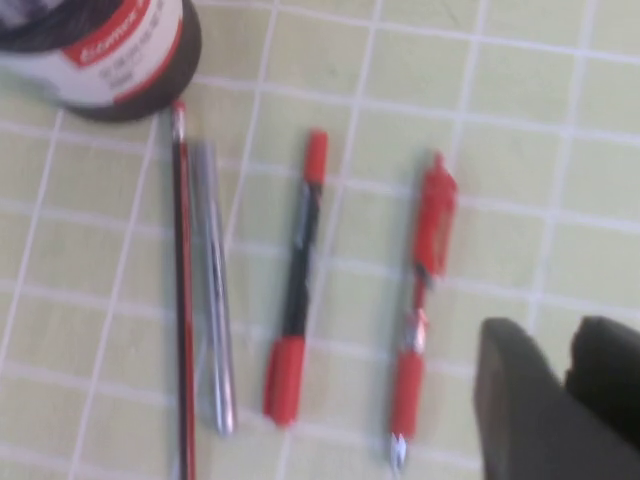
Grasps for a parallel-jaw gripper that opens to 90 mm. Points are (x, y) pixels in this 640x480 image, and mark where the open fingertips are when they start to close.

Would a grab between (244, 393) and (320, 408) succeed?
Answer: No

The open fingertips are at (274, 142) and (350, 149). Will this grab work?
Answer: No

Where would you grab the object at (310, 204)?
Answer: [[267, 270], [334, 277]]

